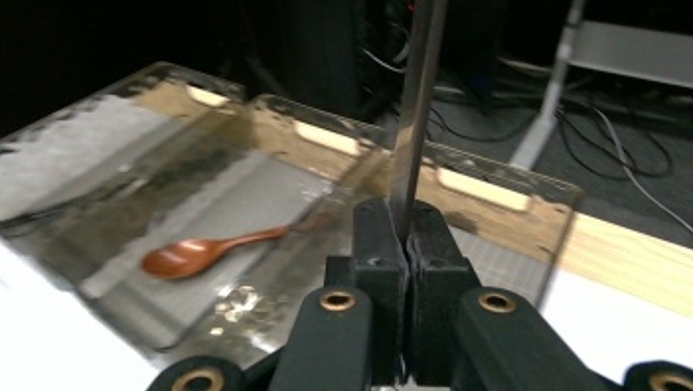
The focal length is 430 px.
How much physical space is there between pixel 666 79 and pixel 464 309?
167.5 centimetres

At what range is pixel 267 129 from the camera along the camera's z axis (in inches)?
19.09

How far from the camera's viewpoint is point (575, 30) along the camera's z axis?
137.2 centimetres

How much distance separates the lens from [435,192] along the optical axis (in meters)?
0.407

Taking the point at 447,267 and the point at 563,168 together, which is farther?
the point at 563,168

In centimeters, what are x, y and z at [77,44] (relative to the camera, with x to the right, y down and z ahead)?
(-64.4, -36.3, 102.9)

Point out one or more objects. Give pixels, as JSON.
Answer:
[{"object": "flat steel strip", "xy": [419, 89]}]

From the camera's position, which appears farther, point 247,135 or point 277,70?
point 277,70

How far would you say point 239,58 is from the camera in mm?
1586

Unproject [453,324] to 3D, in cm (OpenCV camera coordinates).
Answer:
(1.9, 2.3, 7.6)

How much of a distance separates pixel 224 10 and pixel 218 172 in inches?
47.99

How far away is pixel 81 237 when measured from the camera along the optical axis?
36.9 cm

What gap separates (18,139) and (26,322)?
0.194m

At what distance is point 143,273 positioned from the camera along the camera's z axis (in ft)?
1.276

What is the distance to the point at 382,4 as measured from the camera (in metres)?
1.597

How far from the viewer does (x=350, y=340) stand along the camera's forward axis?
2.36 inches

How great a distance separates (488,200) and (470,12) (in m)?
1.212

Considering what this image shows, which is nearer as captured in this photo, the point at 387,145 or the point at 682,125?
the point at 387,145
